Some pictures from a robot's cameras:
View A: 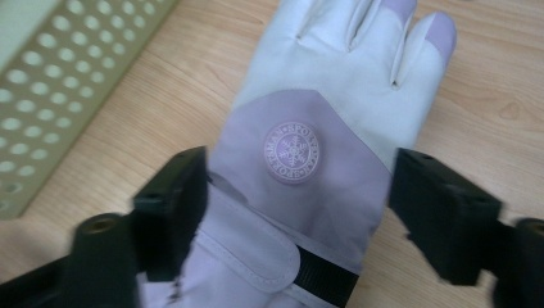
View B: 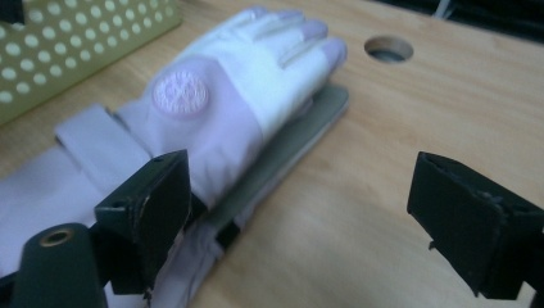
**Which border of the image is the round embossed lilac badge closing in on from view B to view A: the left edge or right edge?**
Right edge.

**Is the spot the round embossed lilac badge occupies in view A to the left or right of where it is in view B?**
Right.

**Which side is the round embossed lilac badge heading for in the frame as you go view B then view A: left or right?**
Right.

